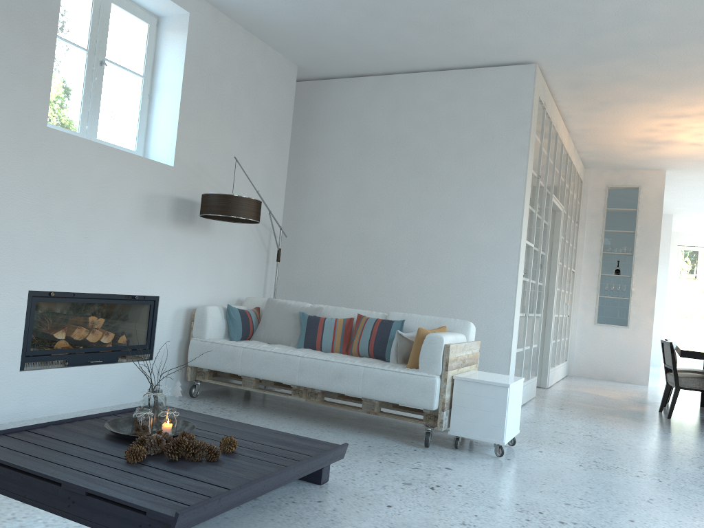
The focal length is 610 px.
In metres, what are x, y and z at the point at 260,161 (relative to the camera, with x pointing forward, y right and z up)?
(5.80, -0.87, 1.05)

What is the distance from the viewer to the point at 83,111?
172 inches

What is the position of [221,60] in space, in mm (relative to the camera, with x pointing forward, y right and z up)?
(5195, -1116, 1797)

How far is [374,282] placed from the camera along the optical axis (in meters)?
6.10

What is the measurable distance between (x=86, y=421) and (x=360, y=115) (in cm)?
421

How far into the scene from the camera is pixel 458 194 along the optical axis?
5.77 metres

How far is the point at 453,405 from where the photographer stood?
4106 mm

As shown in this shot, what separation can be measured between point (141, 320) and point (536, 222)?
389cm

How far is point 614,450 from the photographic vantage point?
4.53 m

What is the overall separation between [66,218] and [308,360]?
189 cm

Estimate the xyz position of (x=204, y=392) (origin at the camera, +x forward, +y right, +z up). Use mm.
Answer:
(5223, -1263, -1038)

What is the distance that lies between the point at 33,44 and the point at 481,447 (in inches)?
152

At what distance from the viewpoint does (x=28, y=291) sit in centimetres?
376

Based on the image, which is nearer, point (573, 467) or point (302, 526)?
point (302, 526)

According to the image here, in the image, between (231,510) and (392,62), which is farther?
(392,62)

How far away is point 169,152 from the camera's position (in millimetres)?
4814

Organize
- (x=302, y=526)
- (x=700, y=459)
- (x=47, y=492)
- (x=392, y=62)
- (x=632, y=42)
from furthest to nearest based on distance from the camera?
(x=392, y=62)
(x=632, y=42)
(x=700, y=459)
(x=302, y=526)
(x=47, y=492)

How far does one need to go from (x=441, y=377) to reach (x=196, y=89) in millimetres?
3000

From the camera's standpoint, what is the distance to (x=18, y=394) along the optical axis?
3.75m

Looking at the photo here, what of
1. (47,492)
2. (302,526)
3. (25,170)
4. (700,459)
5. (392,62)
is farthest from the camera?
(392,62)

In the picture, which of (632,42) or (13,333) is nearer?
(13,333)

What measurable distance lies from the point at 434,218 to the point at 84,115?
3.15 meters

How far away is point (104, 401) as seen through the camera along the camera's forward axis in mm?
4347
